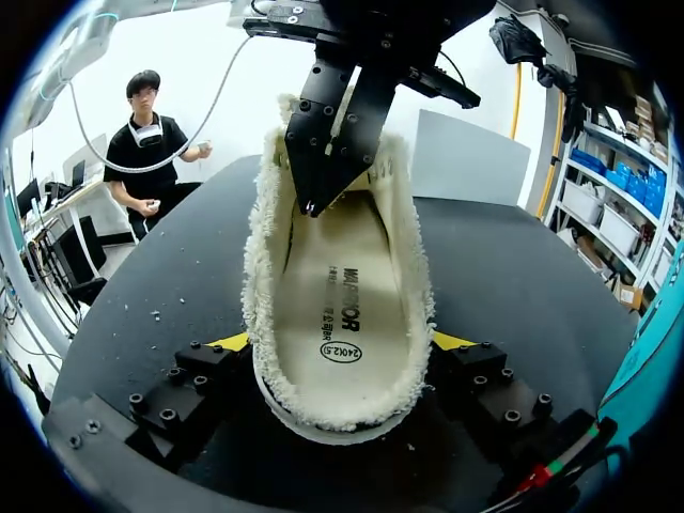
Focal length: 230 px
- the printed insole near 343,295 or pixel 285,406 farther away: printed insole near 343,295
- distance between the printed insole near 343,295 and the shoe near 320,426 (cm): 7.0
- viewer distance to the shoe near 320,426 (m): 0.057
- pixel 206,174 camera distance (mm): 1235
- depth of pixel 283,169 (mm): 106
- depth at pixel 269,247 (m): 0.092
